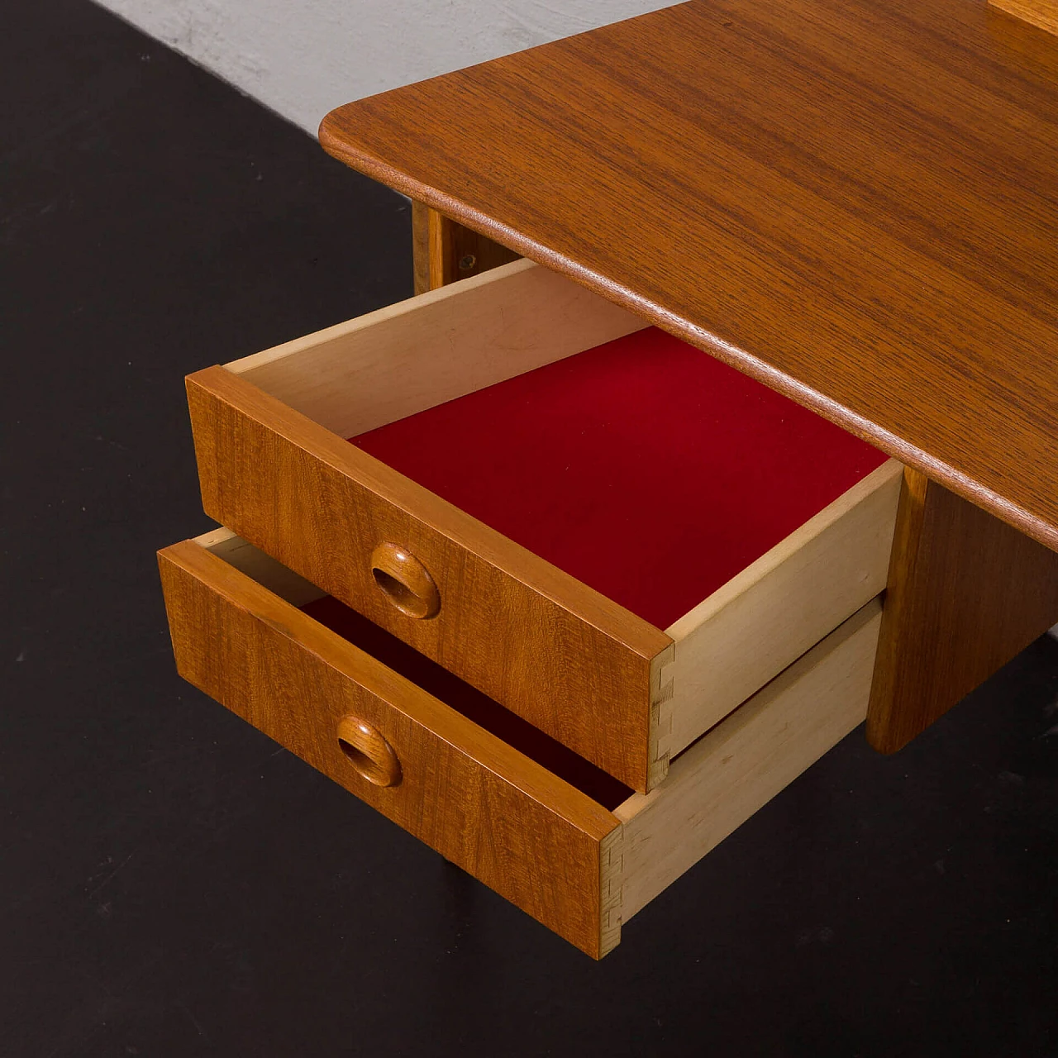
The distance between the lens and the upper open drawer @ (x=552, y=505) is 1.60m.
In real life, the upper open drawer @ (x=552, y=505) is about 0.43m long.
As far as I can tell, the open drawer @ (x=487, y=746) is 1.40m from the camera.
The physical length of the teak veneer panel @ (x=422, y=734) comes to roughly 0.33m.
A string stretched from the upper open drawer @ (x=552, y=505) to the wooden corner joint @ (x=660, y=715) would measure 0.28m.
